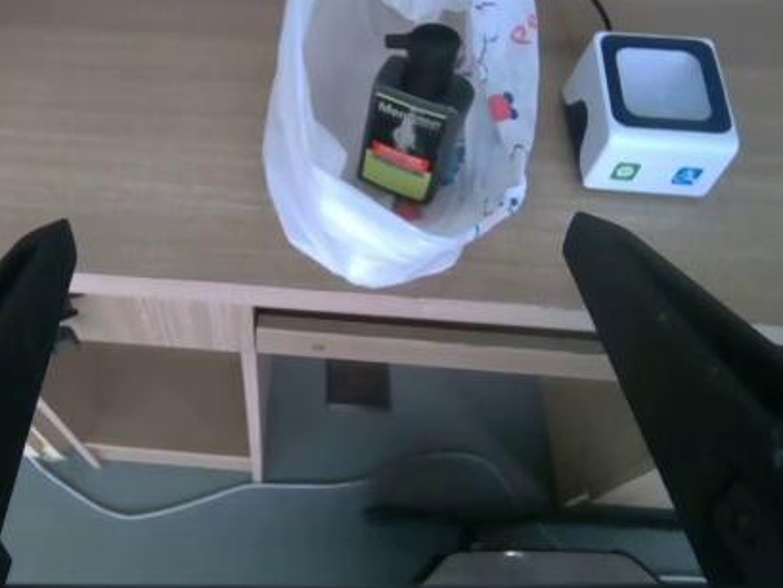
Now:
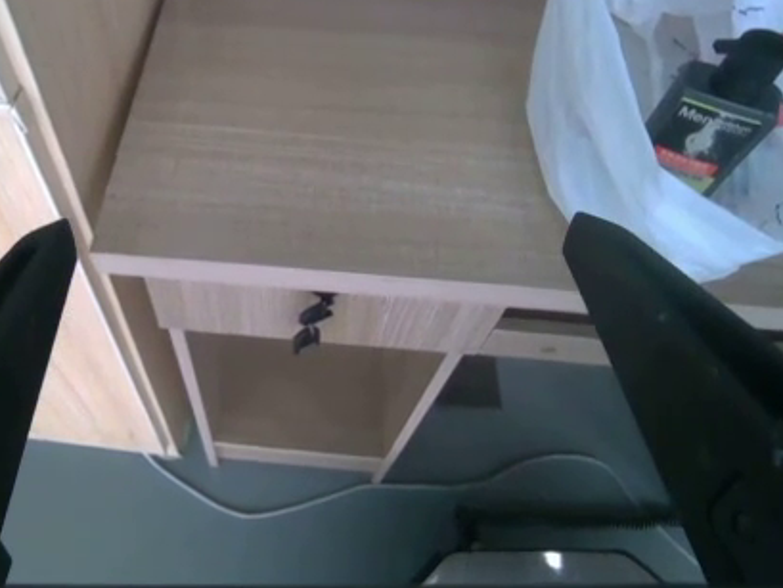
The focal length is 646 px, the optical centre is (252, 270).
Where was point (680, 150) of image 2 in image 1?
[393, 145]
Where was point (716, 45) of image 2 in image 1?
[389, 39]
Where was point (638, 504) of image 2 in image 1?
[518, 501]
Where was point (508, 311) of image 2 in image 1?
[258, 310]
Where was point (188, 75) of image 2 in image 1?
out of view
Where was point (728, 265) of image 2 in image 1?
[406, 260]
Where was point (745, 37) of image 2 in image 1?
[417, 31]
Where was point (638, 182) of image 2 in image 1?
[305, 178]
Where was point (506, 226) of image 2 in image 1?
[235, 224]
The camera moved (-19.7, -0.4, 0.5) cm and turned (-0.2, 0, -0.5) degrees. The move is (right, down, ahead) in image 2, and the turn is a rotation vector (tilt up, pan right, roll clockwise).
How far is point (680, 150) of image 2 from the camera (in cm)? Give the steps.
In image 1: (393, 145)
Lens distortion: small
Corrected for the turn = (393, 145) rotated by (0.2, 0, 0.5) degrees = (394, 144)
Shift in x = 394 - 680 = -286 px
Pixels from centre = 394 - 252 = 142 px
Depth = (focal length × move right - pixels from centre × move ahead) / shift = (646 × (-19.7) - 142 × 0.5) / (-286) = (-12726.2 - 71) / (-286) = -12797.2 / (-286) = 44.7 cm
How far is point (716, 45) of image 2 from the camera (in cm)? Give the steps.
In image 1: (389, 39)
Lens distortion: small
Corrected for the turn = (389, 39) rotated by (0.2, 0, 0.5) degrees = (391, 38)
Shift in x = 391 - 716 = -325 px
Pixels from centre = 391 - 252 = 139 px
Depth = (focal length × move right - pixels from centre × move ahead) / shift = (646 × (-19.7) - 139 × 0.5) / (-325) = (-12726.2 - 69.5) / (-325) = -12795.7 / (-325) = 39.4 cm
